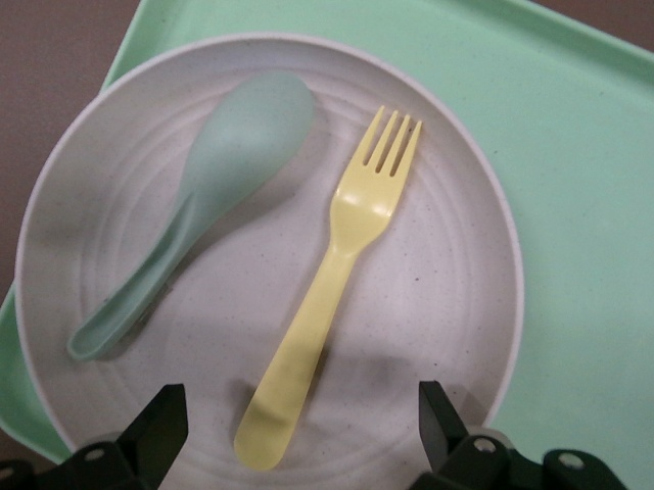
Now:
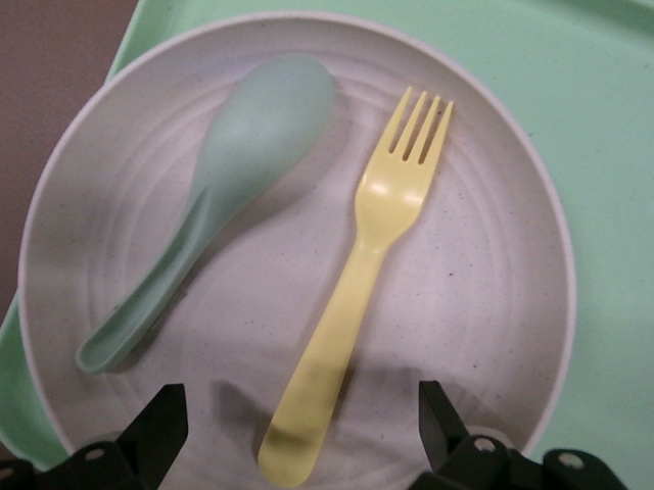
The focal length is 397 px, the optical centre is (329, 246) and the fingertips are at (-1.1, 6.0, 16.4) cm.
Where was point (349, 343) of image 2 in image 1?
[321, 340]
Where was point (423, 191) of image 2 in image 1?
[393, 201]
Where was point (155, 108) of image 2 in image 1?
[148, 116]
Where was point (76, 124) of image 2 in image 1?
[73, 128]
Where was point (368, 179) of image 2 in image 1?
[343, 188]
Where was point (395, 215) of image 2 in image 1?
[367, 223]
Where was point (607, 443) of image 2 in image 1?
[553, 437]
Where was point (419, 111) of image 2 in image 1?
[391, 128]
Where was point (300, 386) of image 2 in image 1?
[274, 379]
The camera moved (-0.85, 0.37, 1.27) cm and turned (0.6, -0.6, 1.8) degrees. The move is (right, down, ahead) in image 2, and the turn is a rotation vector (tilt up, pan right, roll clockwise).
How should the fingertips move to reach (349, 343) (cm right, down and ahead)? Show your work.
Same point in image 1: (321, 340)
Lens distortion: small
Corrected for the turn = (321, 340) rotated by (-0.6, 0.6, -1.8) degrees = (328, 345)
Disparity in x = 328 − 349 = -21 px
Pixels from centre = 328 − 329 = -1 px
Depth = (focal length × move right − pixels from centre × move ahead) ÷ disparity = (397 × (-0.85) − (-1) × 1.27) ÷ (-21) = (-337.45 − (-1.27)) ÷ (-21) = -336.18 ÷ (-21) = 16.0 cm
Right of the camera = (x − centre x) × depth ÷ focal length = (349 − 329) × 16.0 ÷ 397 = 0.8 cm
Down from the camera = (y − centre y) × depth ÷ focal length = (343 − 246) × 16.0 ÷ 397 = 3.9 cm
Offset = (right, down, depth) − fingertips = (0.8, 3.9, 16.0) − (-1.1, 6.0, 16.4) = (1.9, -2.1, -0.4) cm
Would the fingertips close on that exact spot? no
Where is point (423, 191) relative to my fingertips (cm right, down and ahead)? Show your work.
Same point in image 1: (393, 201)
Lens distortion: small
Corrected for the turn = (393, 201) rotated by (-0.6, 0.6, -1.8) degrees = (396, 203)
Disparity in x = 396 − 423 = -27 px
Pixels from centre = 396 − 329 = 67 px
Depth = (focal length × move right − pixels from centre × move ahead) ÷ disparity = (397 × (-0.85) − 67 × 1.27) ÷ (-27) = (-337.45 − 85.09) ÷ (-27) = -422.54 ÷ (-27) = 15.6 cm
Right of the camera = (x − centre x) × depth ÷ focal length = (423 − 329) × 15.6 ÷ 397 = 3.7 cm
Down from the camera = (y − centre y) × depth ÷ focal length = (191 − 246) × 15.6 ÷ 397 = -2.2 cm
Offset = (right, down, depth) − fingertips = (3.7, -2.2, 15.6) − (-1.1, 6.0, 16.4) = (4.8, -8.2, -0.8) cm
Would the fingertips close on that exact spot? no
